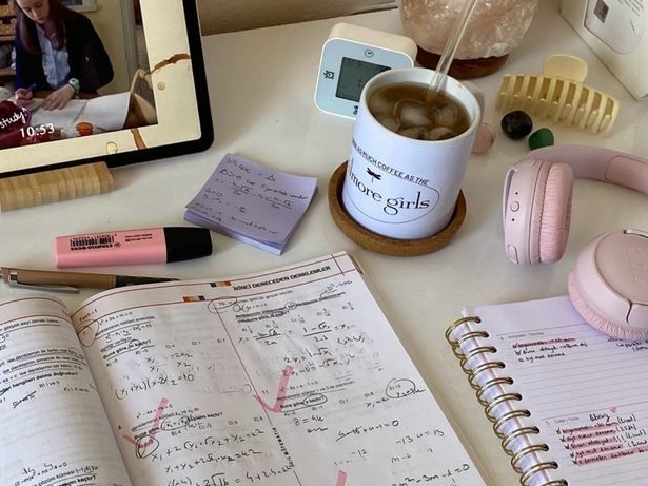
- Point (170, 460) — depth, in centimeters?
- Estimated at 88.3 centimeters.
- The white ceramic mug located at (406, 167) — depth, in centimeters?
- Estimated at 97.8 centimeters.
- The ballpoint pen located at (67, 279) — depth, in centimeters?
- Estimated at 97.3 centimeters.
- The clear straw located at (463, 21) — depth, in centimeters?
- Estimated at 102.2 centimeters.
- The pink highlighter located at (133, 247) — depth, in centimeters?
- Estimated at 100.0 centimeters.
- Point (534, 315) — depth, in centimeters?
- Estimated at 97.9 centimeters.
